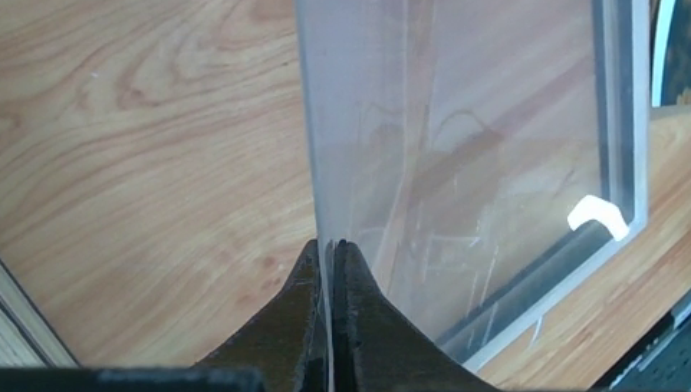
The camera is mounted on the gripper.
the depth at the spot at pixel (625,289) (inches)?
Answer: Roughly 18 inches.
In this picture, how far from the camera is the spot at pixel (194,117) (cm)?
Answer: The spot at pixel (194,117) sits about 22 centimetres away.
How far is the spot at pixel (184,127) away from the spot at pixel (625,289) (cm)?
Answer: Estimated: 37 centimetres.
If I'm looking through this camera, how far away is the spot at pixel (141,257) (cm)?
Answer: The depth is 23 centimetres.
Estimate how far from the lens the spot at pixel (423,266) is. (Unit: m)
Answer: Looks like 0.32 metres.
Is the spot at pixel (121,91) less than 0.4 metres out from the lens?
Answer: yes
